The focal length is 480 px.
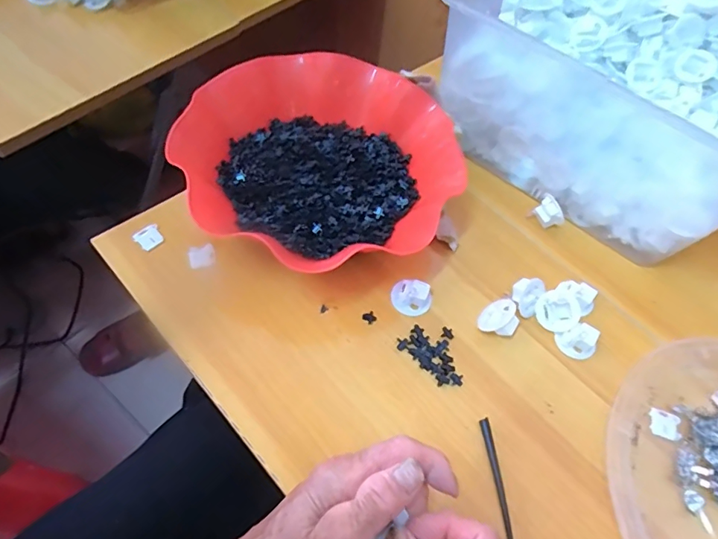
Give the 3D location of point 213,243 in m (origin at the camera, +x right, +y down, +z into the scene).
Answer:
(-0.118, -0.021, 0.391)

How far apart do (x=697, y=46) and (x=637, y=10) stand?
0.06 m

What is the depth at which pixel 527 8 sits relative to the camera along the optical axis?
1.460 feet

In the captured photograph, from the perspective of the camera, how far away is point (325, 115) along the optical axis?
449 mm

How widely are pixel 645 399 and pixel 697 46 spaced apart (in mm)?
311

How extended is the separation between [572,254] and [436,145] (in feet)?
0.51

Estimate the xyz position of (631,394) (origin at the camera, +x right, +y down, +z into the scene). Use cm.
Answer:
(19.7, 9.0, 34.9)

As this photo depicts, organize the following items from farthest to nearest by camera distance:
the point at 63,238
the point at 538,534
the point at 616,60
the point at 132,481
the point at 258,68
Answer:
the point at 63,238 > the point at 616,60 > the point at 258,68 > the point at 132,481 > the point at 538,534

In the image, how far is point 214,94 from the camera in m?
0.39

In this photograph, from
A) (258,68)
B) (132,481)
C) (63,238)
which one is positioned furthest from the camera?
(63,238)

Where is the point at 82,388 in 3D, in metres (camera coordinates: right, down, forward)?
(-0.437, 0.188, 0.763)

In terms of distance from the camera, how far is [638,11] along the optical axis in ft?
1.41

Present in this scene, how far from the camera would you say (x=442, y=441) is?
337 millimetres

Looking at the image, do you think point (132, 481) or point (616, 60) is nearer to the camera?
point (132, 481)

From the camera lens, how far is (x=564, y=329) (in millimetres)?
380

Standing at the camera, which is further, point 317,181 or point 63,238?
point 63,238

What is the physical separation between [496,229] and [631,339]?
140 mm

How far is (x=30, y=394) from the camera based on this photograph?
2.420 ft

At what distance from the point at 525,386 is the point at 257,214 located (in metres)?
0.24

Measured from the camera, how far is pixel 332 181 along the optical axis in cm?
41.5

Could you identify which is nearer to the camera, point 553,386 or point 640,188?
point 553,386

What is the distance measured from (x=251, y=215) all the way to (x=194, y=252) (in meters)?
0.05

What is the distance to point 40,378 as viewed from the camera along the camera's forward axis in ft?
2.45
